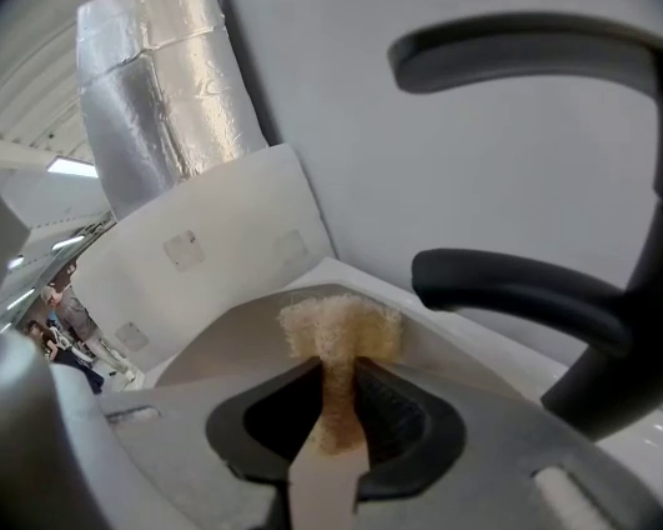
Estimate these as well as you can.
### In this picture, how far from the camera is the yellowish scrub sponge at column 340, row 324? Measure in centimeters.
10.9 cm

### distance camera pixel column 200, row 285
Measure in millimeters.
305 mm

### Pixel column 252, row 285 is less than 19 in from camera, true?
Yes

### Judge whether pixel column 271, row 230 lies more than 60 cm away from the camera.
No

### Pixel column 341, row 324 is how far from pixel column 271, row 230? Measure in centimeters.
27.8 cm

